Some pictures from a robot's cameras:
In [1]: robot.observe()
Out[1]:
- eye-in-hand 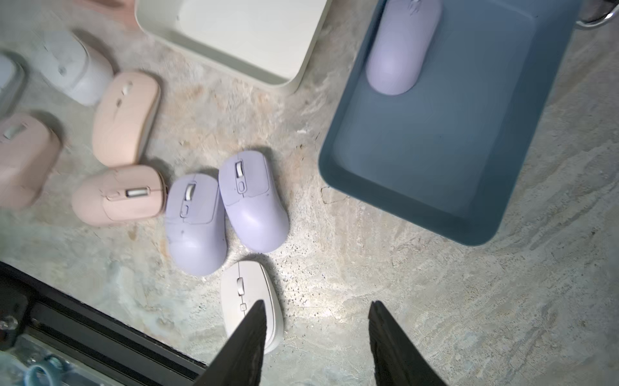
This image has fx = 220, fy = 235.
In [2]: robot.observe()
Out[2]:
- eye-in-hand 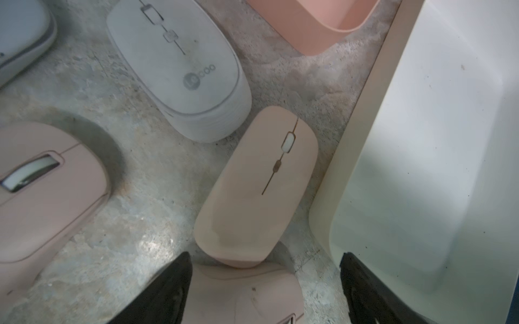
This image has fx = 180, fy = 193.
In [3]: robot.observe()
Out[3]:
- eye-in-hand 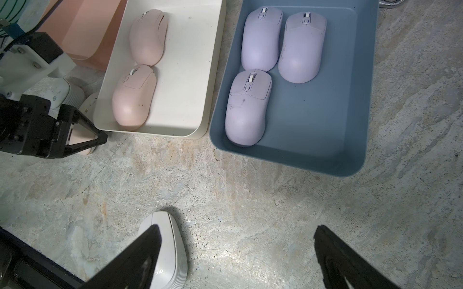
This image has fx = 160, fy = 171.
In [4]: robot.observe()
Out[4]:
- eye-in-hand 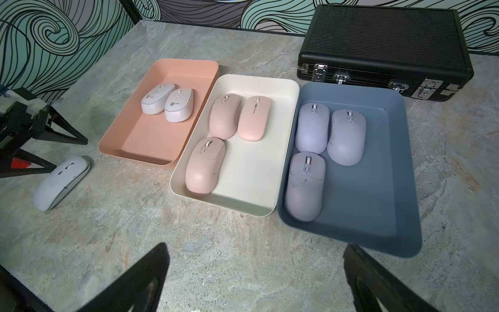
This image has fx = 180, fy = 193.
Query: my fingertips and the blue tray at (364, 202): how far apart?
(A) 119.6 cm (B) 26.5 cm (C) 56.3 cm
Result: B
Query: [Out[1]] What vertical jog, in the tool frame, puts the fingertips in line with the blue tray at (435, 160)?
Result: Up by 0.4 cm.
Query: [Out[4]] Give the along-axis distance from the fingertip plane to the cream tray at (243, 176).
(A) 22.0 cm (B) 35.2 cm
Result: A
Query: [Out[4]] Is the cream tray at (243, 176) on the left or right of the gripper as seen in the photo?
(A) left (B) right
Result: A
